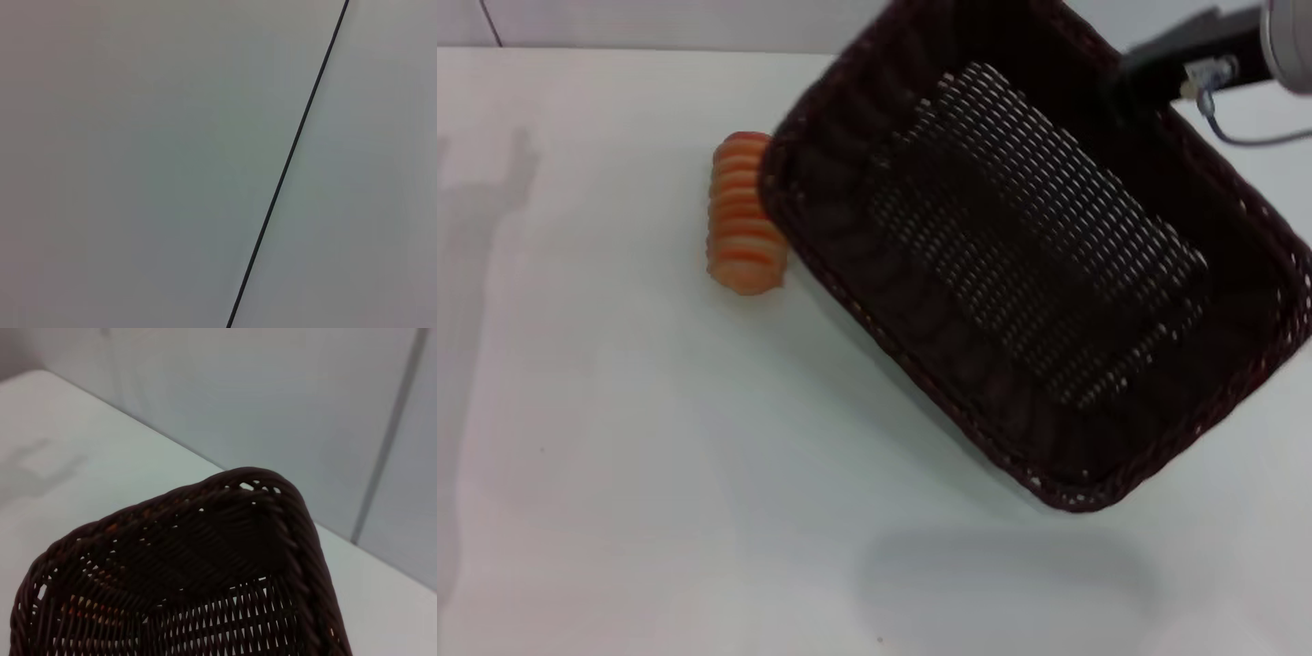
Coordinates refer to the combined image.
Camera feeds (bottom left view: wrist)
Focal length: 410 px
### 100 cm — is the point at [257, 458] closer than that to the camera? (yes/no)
Yes.

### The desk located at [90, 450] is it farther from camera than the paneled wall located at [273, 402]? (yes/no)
Yes.

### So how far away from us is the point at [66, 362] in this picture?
Approximately 67.9 cm.

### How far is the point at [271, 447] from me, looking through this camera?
Approximately 45.1 cm.

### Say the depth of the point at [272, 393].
Approximately 40.5 cm.

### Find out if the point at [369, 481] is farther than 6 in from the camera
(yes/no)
Yes.

